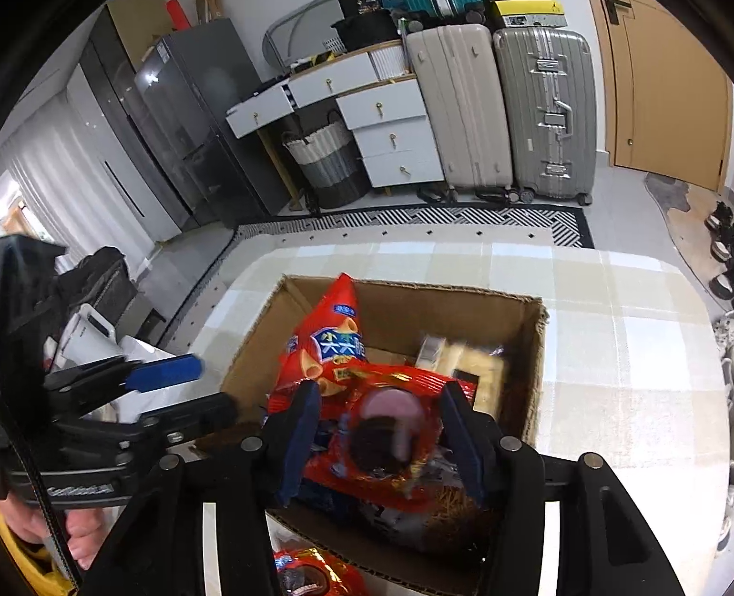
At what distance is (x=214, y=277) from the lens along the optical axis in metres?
1.56

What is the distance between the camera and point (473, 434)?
7.5 cm

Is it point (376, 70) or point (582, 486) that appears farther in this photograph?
point (376, 70)

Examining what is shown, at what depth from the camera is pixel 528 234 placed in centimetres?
93.7

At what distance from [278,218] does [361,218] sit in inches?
25.73

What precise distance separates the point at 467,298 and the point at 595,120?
108.5 centimetres

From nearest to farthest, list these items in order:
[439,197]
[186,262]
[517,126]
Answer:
[517,126] < [439,197] < [186,262]

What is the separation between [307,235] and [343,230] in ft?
0.71

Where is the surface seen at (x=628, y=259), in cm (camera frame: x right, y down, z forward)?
(27.9, -4.7, 21.9)

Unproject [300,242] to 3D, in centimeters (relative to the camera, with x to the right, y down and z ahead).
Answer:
(-33.0, -28.0, 142.5)

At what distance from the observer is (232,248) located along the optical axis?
1731 mm

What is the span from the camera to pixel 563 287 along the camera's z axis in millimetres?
232

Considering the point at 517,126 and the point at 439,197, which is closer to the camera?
the point at 517,126

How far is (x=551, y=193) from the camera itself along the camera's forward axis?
0.97 meters

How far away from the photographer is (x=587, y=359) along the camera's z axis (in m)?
0.18

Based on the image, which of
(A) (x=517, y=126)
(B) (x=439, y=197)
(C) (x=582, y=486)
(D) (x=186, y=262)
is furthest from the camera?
(D) (x=186, y=262)

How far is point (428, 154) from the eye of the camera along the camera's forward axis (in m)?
1.12

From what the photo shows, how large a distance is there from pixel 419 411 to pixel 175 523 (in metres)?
0.10

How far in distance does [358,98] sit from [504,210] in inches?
29.77

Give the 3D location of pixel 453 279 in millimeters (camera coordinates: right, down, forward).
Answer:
(93, -20, 306)

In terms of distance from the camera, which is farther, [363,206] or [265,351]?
[363,206]

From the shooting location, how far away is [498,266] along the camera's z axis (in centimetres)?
28.9

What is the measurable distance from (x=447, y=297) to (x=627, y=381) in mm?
167
